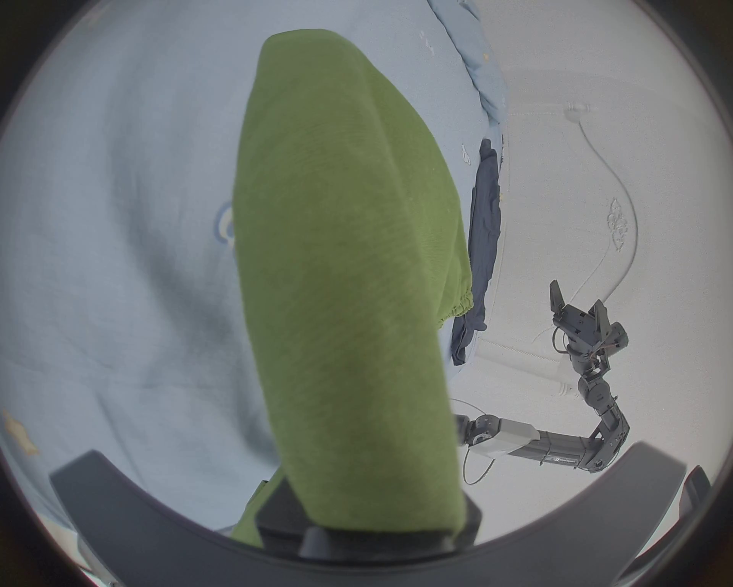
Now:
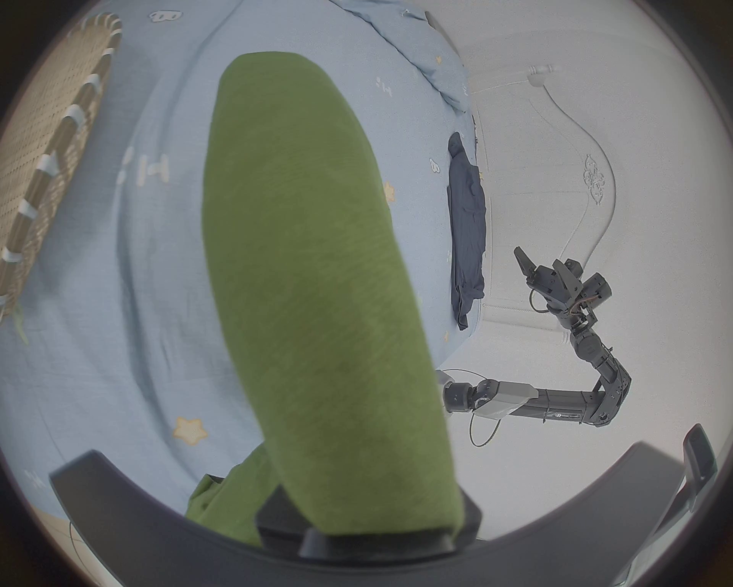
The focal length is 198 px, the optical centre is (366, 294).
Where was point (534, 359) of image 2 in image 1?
[525, 408]
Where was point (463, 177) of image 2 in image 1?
[489, 185]
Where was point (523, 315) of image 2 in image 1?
[521, 357]
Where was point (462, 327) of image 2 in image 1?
[457, 362]
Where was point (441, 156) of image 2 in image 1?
[473, 149]
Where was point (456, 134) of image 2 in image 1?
[487, 141]
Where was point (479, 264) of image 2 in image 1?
[483, 292]
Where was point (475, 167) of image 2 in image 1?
[498, 186]
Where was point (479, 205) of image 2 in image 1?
[495, 227]
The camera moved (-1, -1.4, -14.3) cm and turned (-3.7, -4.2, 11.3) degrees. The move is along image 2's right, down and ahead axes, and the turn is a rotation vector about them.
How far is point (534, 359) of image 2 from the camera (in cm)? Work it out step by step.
Match in image 1: (525, 408)
Lens distortion: too large to triangulate
Depth: about 72.1 cm
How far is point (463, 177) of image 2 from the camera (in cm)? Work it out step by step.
Match in image 1: (489, 185)
Lens distortion: too large to triangulate
Depth: about 58.6 cm
